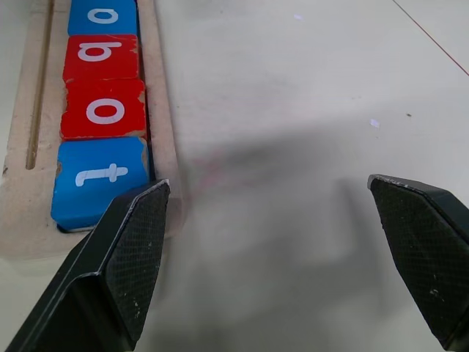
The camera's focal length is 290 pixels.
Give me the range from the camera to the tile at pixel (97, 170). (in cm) 9.7 cm.
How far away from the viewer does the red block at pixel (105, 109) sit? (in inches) 4.4 in.
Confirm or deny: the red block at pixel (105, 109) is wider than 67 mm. No.
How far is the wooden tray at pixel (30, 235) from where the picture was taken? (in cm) 9.2 cm.
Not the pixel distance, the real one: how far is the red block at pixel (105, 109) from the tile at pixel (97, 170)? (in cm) 2.8 cm.
